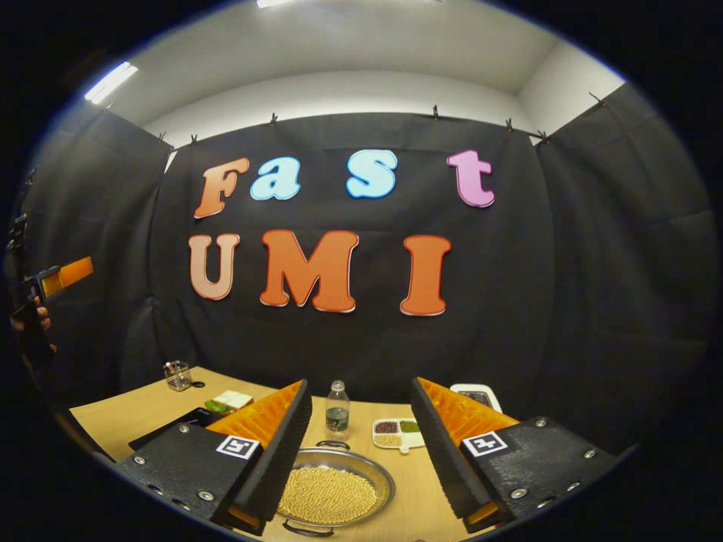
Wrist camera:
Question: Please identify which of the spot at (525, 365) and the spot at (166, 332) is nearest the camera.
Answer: spot at (525, 365)

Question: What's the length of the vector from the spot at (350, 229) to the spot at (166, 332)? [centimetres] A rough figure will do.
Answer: 94

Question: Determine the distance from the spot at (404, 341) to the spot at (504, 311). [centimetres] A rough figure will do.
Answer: 36

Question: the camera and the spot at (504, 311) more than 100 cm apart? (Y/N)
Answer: N

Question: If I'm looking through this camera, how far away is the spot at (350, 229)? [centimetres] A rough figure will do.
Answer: 78

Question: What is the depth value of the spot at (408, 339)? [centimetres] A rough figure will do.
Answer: 75

